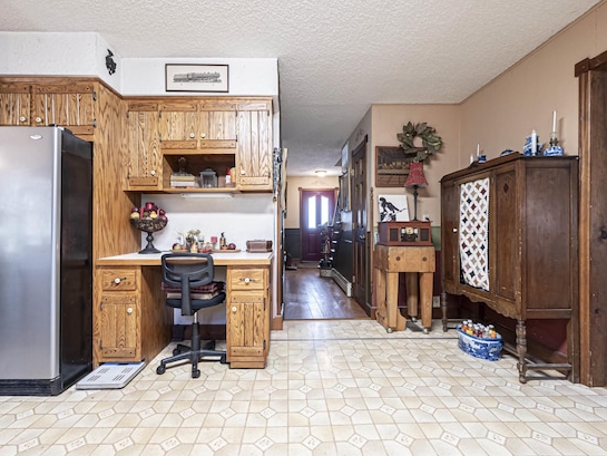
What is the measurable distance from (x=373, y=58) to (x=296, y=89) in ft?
3.17

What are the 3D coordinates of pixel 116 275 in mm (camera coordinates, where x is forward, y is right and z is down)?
(2393, -1473, 375)

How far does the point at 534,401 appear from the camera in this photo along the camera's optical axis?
2.06 meters

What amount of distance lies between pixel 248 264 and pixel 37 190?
1.52 meters

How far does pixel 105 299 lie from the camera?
238cm

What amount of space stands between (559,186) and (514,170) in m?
0.33

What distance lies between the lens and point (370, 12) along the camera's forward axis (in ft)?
7.25

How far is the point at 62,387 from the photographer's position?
6.80 ft

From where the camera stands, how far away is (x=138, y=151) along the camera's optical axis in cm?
278

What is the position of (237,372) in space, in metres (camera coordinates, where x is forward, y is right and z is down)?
(2.38, -0.51, 1.11)

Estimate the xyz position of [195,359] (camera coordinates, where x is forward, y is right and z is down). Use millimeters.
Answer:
(2335, -821, 992)

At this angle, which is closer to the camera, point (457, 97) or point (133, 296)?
point (133, 296)

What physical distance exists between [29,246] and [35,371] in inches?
32.7

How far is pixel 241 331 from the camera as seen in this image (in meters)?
2.44

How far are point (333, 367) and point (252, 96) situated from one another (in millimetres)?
2443

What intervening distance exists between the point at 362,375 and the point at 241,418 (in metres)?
0.97

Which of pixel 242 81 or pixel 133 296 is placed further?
pixel 242 81

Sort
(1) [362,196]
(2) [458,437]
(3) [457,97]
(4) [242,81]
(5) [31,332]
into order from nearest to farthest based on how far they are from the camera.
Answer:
1. (2) [458,437]
2. (5) [31,332]
3. (4) [242,81]
4. (3) [457,97]
5. (1) [362,196]

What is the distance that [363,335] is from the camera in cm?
325

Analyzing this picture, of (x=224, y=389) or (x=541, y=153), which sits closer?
(x=224, y=389)

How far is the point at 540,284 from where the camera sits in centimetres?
233

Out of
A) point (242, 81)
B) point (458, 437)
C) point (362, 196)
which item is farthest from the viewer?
point (362, 196)

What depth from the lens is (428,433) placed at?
5.61 ft
